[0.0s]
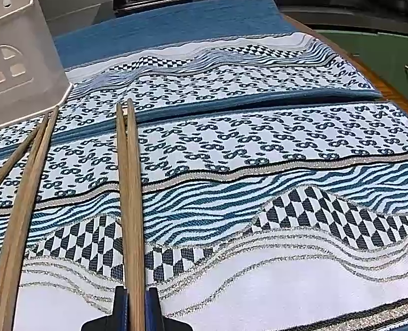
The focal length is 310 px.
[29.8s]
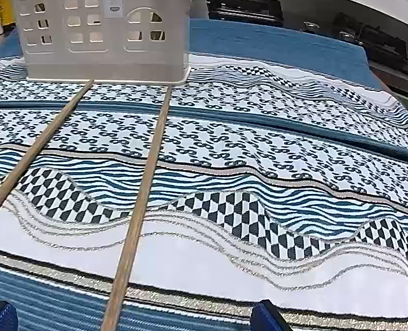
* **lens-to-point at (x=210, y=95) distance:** 29.4 centimetres
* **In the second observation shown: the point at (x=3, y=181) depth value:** 18.5 centimetres
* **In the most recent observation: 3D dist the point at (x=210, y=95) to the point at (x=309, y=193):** 14.1 centimetres
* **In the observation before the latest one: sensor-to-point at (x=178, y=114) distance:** 23.5 centimetres
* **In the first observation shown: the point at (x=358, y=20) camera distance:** 65.0 centimetres
